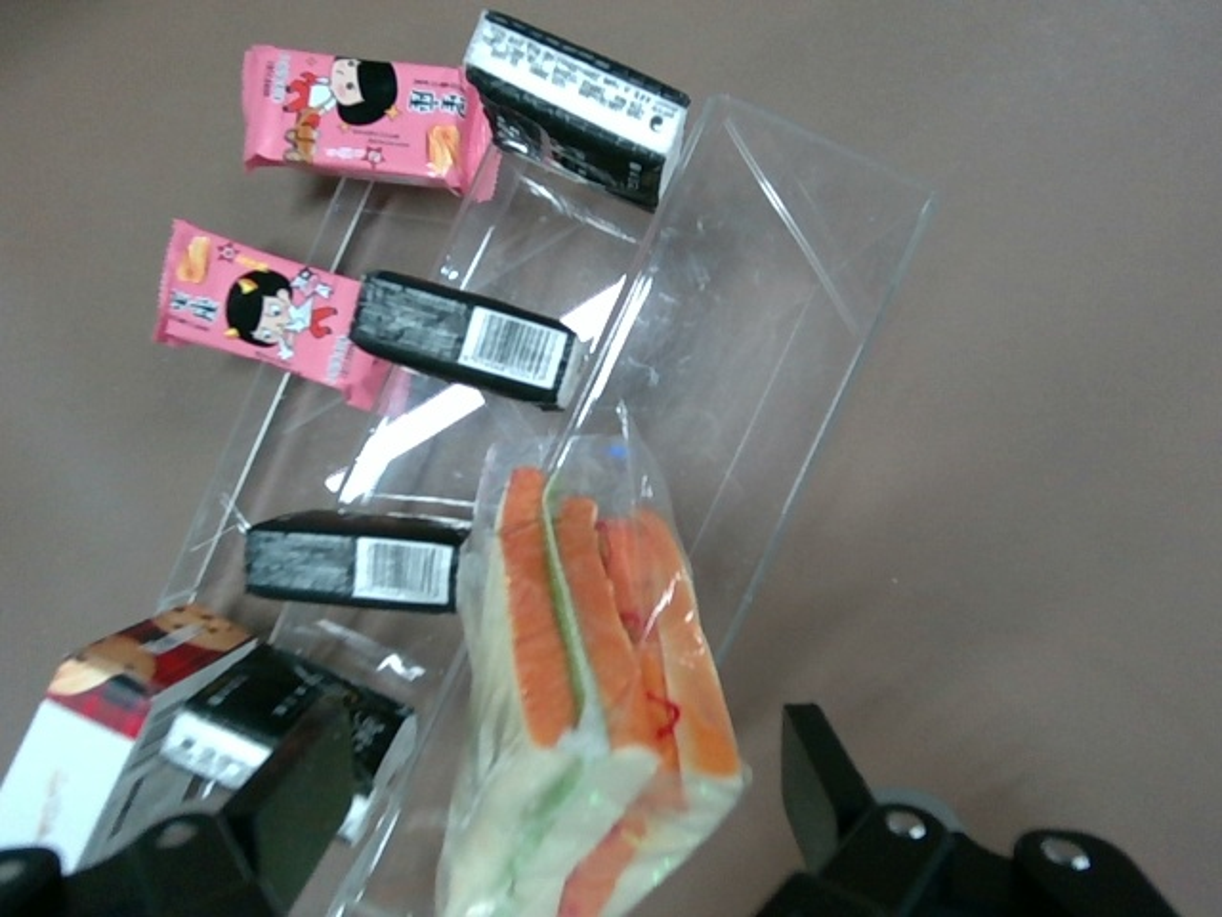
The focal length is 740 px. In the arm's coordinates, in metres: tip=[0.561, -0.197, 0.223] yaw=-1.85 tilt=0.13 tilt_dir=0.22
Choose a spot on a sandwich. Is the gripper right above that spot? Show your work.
Sandwich: pixel (596, 669)
Spot straight below the gripper: (573, 712)
Gap right in the picture ≈ 0.006 m
Gap up in the picture ≈ 0.011 m
Picture right, in the arm's axes = (cos(yaw), sin(yaw)) = (cos(-1.85), sin(-1.85)) = (-0.276, -0.961)
Picture up, in the arm's axes = (-sin(yaw), cos(yaw)) = (0.961, -0.276)
Move = gap right × picture right + gap up × picture up = 0.006 × (-0.276, -0.961) + 0.011 × (0.961, -0.276) = (0.009, -0.009) m
New position = tip + move = (0.561, -0.197) + (0.009, -0.009) = (0.570, -0.206) m
Distance to move = √(0.009² + (-0.009)²) = 0.013 m
Lined up (within 0.02 m)? 0.013 < 0.02, so yes
